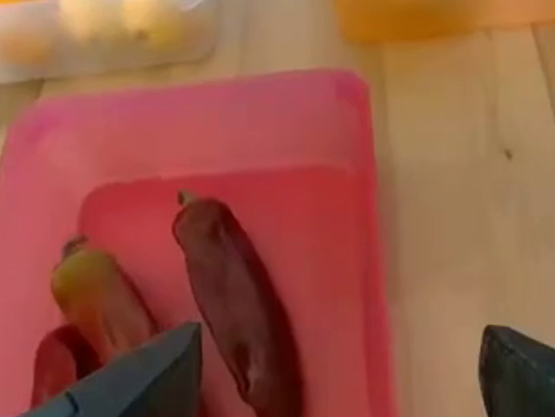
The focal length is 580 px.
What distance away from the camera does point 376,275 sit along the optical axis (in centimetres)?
28.7

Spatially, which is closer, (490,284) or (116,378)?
(116,378)

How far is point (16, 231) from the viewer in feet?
0.952

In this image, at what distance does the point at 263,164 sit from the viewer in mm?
341

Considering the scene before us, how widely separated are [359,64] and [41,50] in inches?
8.23

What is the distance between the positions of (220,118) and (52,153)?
0.098m

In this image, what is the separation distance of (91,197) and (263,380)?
0.549 ft

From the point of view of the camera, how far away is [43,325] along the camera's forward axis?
30.1 cm

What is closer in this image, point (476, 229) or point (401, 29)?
point (476, 229)

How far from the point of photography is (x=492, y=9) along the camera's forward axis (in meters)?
0.361

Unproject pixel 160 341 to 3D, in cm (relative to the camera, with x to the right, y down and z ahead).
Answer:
(-2.0, 2.3, 9.8)

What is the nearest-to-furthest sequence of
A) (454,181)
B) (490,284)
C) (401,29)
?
1. (490,284)
2. (454,181)
3. (401,29)

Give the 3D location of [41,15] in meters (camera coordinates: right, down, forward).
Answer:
(-0.145, -0.118, 0.364)

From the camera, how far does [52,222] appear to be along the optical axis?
324 millimetres

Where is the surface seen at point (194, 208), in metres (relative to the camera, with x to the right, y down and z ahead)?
(-0.043, 0.000, 0.298)

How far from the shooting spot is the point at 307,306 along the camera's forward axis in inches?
11.72

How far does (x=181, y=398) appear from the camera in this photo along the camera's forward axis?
0.312 ft

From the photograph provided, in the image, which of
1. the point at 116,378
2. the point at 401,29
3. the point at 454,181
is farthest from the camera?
the point at 401,29

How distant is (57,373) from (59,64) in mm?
224

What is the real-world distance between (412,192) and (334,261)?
0.061 meters

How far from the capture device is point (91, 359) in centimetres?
27.2

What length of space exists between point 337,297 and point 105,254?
124 mm
